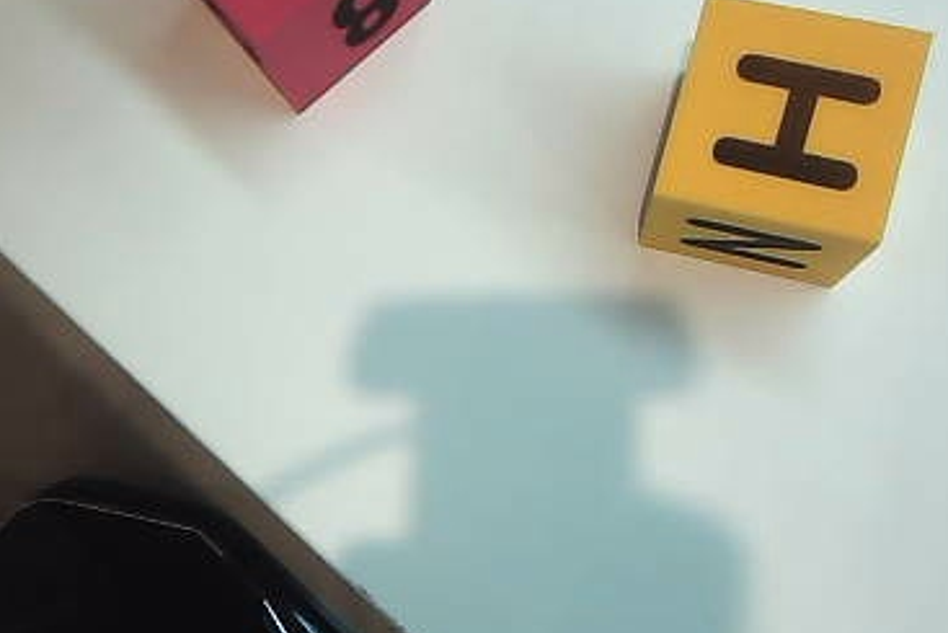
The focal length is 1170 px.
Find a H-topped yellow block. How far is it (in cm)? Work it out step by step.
Position in the image: (776, 171)
Endpoints: (752, 266), (815, 10)
Size in pixels = sqrt((815 - 752)^2 + (266 - 10)^2) = 264 px
Real size: about 6.1 cm
Depth = focal length * real size / size in pixels = 1170 * 6.1 / 264 = 27.0 cm
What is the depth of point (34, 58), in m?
0.344
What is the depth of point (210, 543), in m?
0.984
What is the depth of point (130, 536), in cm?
100.0
